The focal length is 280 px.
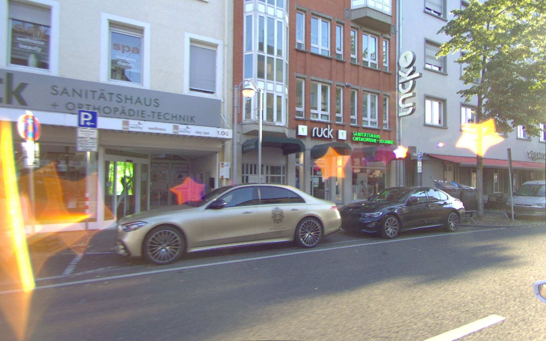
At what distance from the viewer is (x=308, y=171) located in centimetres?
1200

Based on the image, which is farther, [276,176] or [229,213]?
[276,176]

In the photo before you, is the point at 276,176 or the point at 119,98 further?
the point at 276,176

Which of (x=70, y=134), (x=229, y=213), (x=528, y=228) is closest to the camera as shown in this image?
(x=229, y=213)

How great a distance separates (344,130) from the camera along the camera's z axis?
12796 millimetres

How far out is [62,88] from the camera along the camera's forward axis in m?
7.25

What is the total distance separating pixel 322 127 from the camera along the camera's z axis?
12150 mm

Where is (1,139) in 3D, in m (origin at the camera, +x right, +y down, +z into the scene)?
(-7.39, -0.85, 7.57)

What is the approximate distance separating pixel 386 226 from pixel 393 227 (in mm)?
207

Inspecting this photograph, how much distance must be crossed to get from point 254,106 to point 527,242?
8.85 m

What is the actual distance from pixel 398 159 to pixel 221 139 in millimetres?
9492

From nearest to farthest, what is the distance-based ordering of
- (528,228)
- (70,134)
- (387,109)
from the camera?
(70,134), (528,228), (387,109)

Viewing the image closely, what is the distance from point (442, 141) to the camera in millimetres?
16485

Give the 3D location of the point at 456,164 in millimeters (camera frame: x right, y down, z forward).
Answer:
(11216, -489, 17304)

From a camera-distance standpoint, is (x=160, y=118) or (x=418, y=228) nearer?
(x=160, y=118)

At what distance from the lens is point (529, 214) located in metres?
13.7

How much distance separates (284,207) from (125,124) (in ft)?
16.6

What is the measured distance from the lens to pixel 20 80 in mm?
6829

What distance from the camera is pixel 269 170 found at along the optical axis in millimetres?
13125

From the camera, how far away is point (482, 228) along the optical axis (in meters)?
9.20

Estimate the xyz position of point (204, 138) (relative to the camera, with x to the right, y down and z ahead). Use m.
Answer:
(-2.44, -1.14, 9.64)

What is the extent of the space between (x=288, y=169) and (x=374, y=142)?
16.8 feet

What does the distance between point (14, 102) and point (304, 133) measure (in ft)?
30.1
